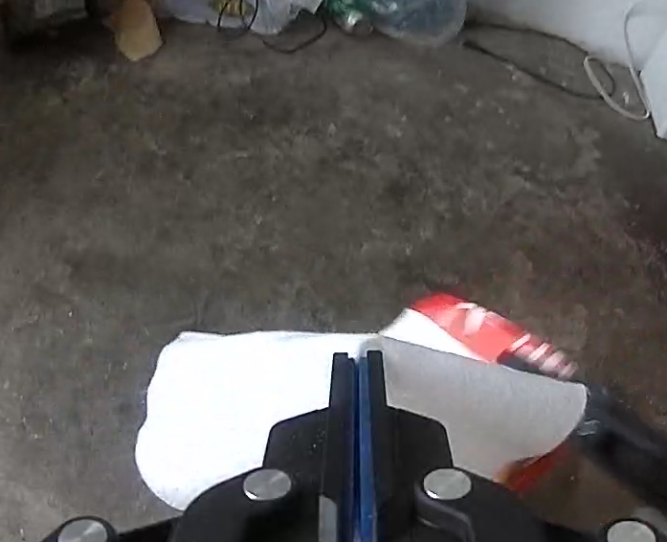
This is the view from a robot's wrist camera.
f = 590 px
### Tell me the distance from the viewpoint to the spot at (209, 237). Use inches.
Approximately 31.5 in.

### Which sits closer to the camera, the spot at (633, 185) or the spot at (159, 148), in this frame?
The spot at (159, 148).

### Please tell me the depth of the spot at (126, 341) as seen from the camera. Use inches.
Approximately 27.4 in.

### Given the spot at (606, 332) and the spot at (608, 431), return the one closer to the camera.
The spot at (608, 431).

### Estimate the distance between the camera and the spot at (400, 376). Use inches.
Approximately 5.6 in.

### how far the spot at (606, 332) from the spot at (209, 237)
Use inches.
Approximately 23.5 in.

### From the spot at (400, 376), how far is the spot at (633, 185), in inches?
Approximately 41.8 in.

